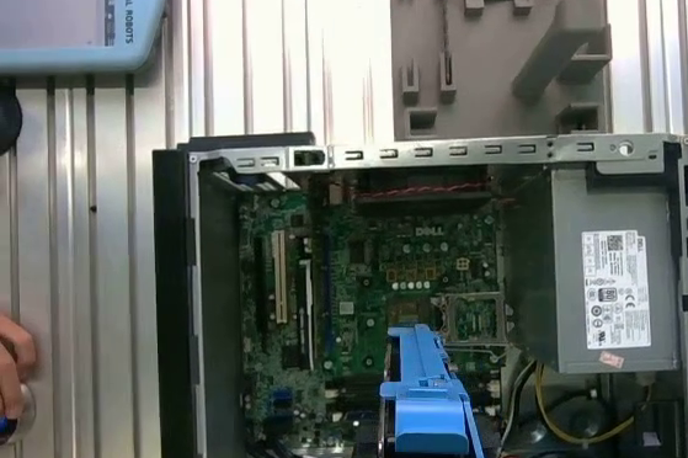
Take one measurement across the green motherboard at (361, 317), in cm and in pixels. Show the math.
Actual size ≈ 24.6 cm
Endpoints: (243, 321), (506, 314)
Size in pixels = √((506 − 243)² + (321 − 314)²) = 263 px
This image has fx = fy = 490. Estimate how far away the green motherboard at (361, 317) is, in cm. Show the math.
Distance from the camera = focal length × actual size ÷ size in pixels = 490 × 24.6 ÷ 263 = 45.8 cm
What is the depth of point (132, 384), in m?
0.481
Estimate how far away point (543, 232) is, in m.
0.343
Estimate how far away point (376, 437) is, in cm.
14.2
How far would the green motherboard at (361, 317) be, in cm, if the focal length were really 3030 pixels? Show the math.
Distance from the camera = focal length × actual size ÷ size in pixels = 3030 × 24.6 ÷ 263 = 283.4 cm
